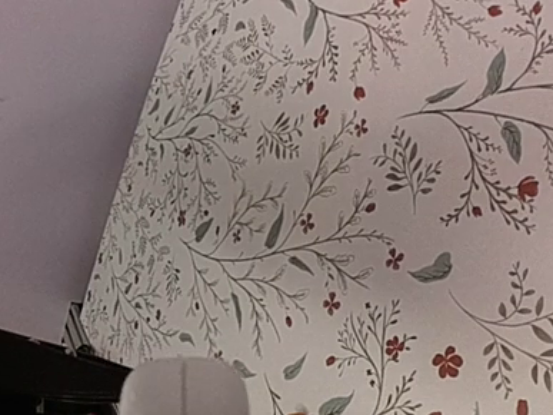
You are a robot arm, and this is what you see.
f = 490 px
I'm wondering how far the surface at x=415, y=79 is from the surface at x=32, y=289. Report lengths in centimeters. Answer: Straight line: 65.5 cm.
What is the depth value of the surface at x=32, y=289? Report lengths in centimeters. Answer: 69.4 cm.
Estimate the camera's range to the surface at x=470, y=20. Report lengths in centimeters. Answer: Looks like 25.8 cm.
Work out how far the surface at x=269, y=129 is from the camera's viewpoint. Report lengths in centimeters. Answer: About 40.4 cm from the camera.
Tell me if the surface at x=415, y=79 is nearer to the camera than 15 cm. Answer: nope
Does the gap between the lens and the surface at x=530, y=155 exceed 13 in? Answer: nope
